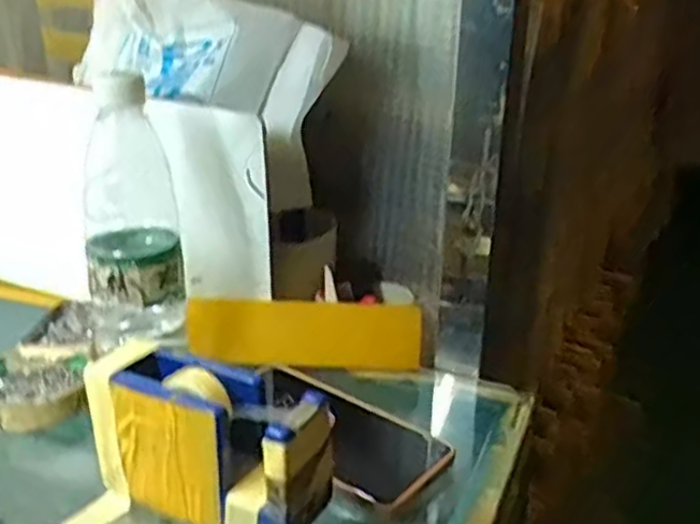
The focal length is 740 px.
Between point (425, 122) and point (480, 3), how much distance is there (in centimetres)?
13.4

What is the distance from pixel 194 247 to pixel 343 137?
0.538 feet

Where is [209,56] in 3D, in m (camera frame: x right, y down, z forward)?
(-0.111, -0.162, 0.586)

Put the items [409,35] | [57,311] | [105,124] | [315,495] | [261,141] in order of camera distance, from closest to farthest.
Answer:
[315,495] → [105,124] → [261,141] → [409,35] → [57,311]

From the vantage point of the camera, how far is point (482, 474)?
473mm

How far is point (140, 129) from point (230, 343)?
188 millimetres

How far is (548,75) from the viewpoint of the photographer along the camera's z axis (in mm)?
557

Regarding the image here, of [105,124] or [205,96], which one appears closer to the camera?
[105,124]

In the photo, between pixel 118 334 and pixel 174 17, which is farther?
pixel 174 17

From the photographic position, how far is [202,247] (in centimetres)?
61.5

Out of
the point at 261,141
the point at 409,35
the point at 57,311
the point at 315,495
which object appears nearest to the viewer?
the point at 315,495

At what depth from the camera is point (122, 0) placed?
623mm

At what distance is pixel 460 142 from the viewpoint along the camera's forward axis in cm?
51.5

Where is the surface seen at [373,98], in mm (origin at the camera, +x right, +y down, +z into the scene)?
(20, -140, 634)

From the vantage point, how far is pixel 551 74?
554 mm

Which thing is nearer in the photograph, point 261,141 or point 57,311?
point 261,141

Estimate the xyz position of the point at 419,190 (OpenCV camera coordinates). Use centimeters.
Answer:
(5.9, -6.1, 63.0)

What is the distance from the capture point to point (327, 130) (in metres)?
0.67

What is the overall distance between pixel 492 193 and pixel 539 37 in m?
0.12

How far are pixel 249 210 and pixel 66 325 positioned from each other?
0.20m

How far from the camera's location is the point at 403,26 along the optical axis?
600mm

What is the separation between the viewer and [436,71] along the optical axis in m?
0.59
